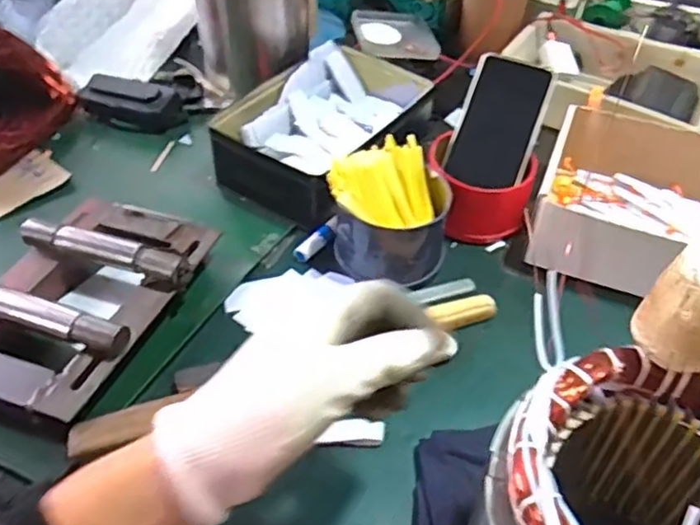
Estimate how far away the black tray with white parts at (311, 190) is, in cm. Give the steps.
Edges: (237, 195), (395, 65)
Physical span ≈ 21.3 cm
Span in the image = sqrt((395 - 237)^2 + (195 - 65)^2) = 205 px
Focal length ≈ 650 px
Depth = focal length * physical span / span in the image = 650 * 21.3 / 205 = 67.5 cm
